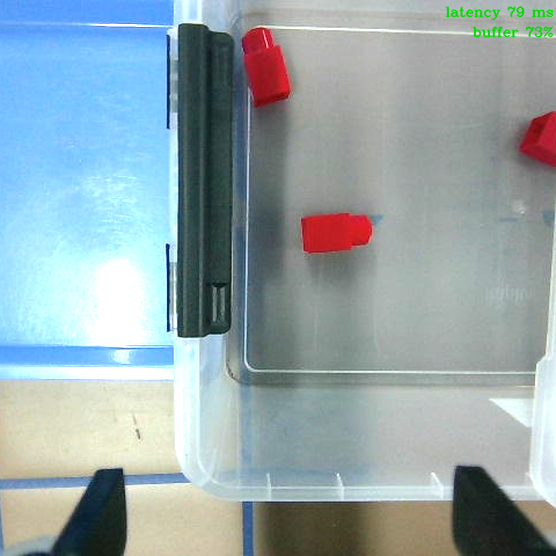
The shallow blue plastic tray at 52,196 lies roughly 39.2 centimeters from the fingertips.
